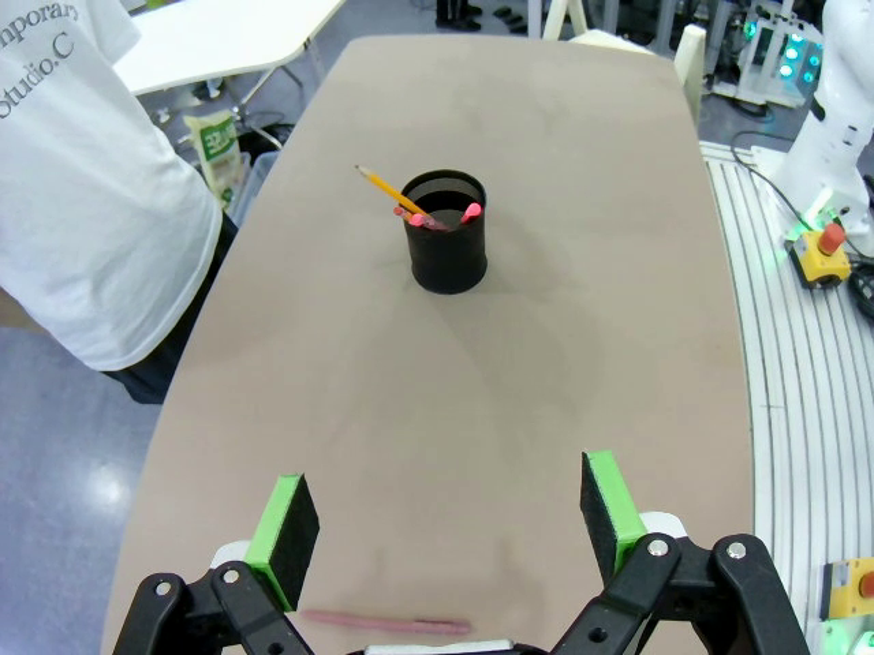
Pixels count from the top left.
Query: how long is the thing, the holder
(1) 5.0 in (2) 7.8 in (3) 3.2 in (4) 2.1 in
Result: 1
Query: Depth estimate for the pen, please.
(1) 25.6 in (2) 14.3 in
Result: 2
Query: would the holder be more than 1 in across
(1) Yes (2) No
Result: 1
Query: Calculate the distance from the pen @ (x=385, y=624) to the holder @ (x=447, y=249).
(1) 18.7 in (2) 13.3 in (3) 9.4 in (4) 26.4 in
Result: 2
